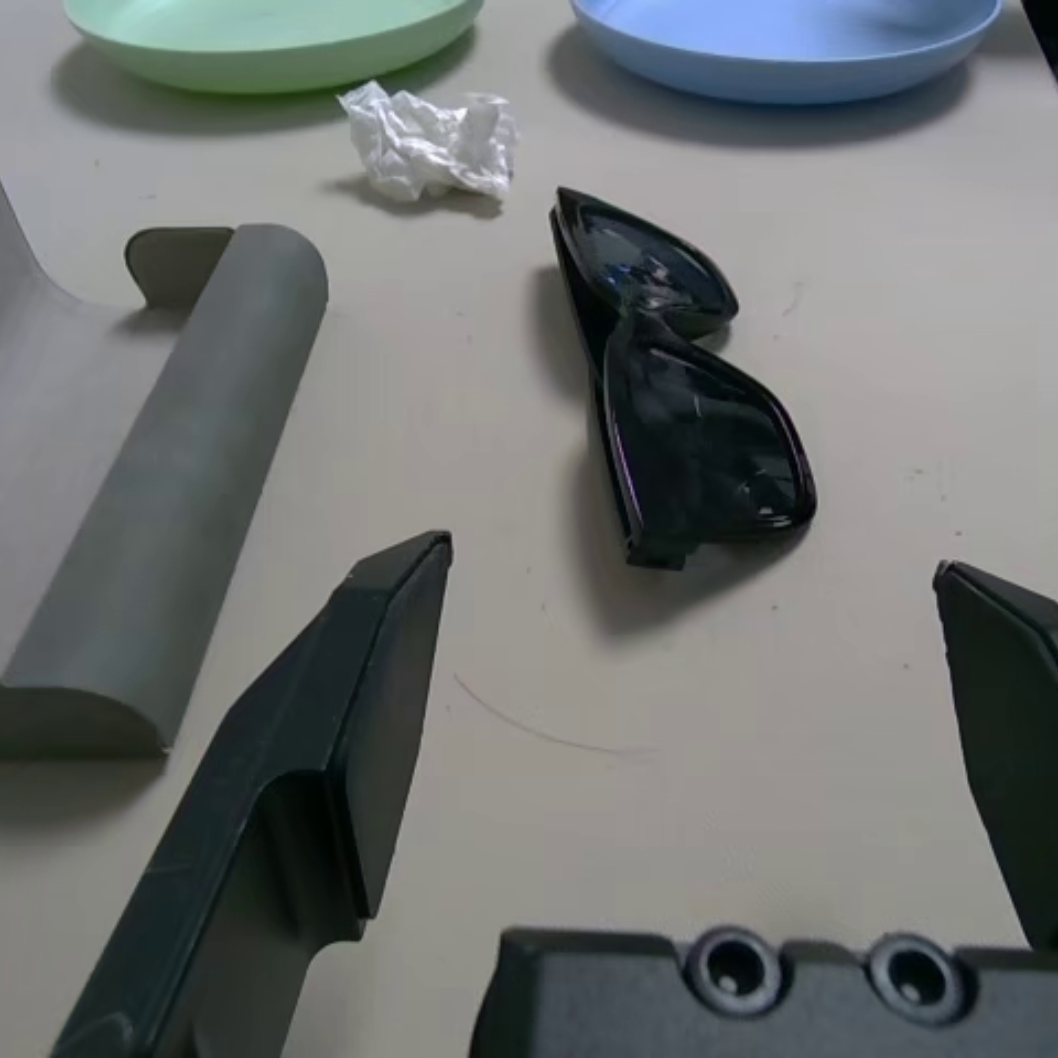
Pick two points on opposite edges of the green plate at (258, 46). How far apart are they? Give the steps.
Physical size: about 14.0 cm
Edges: (93, 46), (444, 46)
Size in the image = 444 - 93 = 351 px
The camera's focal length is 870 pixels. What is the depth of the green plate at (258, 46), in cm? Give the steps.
Depth = focal length * physical size / size in the image = 870 * 14.0 / 351 = 34.7 cm
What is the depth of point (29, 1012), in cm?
13.9
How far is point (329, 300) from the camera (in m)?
0.27
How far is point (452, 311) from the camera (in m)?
0.27
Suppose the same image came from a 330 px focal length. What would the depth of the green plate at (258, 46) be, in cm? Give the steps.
Depth = focal length * physical size / size in the image = 330 * 14.0 / 351 = 13.2 cm
